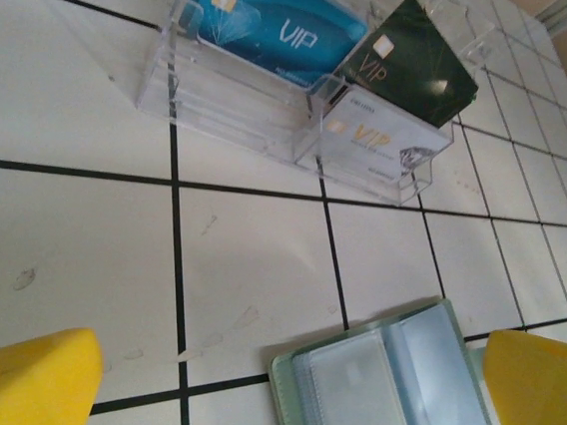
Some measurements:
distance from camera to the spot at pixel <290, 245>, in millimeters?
231 mm
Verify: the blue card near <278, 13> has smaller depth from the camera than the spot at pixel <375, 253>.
yes
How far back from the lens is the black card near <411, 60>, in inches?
8.9 in
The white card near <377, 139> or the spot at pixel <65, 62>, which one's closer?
the spot at pixel <65, 62>
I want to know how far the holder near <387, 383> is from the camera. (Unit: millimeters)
221 mm
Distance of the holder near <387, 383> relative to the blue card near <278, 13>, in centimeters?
21.0 cm
